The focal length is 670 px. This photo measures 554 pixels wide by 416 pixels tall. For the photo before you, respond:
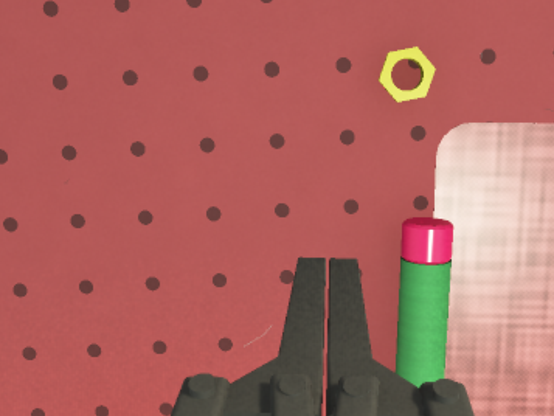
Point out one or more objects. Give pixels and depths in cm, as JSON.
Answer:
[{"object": "nut", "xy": [424, 67], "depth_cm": 21.2}, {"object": "marker", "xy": [421, 326], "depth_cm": 21.9}]

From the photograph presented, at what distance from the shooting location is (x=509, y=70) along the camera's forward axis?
0.714ft

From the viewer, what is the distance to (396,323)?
0.237 meters

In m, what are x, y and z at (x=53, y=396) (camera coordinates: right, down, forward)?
(-0.082, 0.070, 0.256)

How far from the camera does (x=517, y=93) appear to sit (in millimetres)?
219

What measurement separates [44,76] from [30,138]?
2.2cm

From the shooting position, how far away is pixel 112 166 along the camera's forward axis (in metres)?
0.238

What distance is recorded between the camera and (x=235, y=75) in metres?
0.228

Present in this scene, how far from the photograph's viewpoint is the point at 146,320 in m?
0.247

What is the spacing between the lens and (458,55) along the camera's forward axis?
0.219 m

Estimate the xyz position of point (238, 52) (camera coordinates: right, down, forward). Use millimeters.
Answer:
(-13, -52, 226)

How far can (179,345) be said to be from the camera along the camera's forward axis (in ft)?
0.812
